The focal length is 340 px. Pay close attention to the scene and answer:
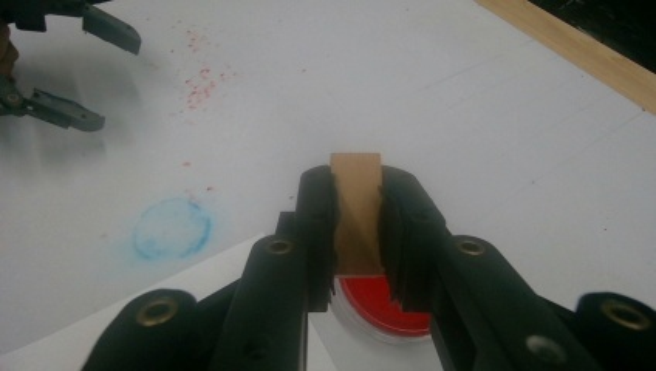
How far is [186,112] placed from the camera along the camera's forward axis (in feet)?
0.90

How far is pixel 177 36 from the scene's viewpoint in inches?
12.98

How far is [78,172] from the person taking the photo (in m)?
0.24

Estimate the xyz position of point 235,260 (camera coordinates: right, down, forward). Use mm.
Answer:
(-56, 45, 206)

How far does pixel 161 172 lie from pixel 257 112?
88 millimetres

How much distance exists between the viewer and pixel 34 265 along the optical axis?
201 millimetres

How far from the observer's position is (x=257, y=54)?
317 mm

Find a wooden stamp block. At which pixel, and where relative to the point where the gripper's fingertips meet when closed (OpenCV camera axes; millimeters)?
(356, 203), offset (0, -3, -12)

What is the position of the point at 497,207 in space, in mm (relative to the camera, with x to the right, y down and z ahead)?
(119, 15, 233)

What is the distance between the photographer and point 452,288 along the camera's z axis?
0.216ft

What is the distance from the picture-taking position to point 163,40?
1.066ft

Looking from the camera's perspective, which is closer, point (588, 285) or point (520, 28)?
point (588, 285)

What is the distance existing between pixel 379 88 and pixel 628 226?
0.21 meters

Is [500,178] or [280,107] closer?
[500,178]

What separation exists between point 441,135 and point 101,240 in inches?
9.97

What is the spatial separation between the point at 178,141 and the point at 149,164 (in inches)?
1.09

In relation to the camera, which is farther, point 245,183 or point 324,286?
point 245,183

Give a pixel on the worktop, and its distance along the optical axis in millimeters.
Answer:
(433, 93), 297 millimeters

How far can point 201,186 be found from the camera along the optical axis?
9.25 inches
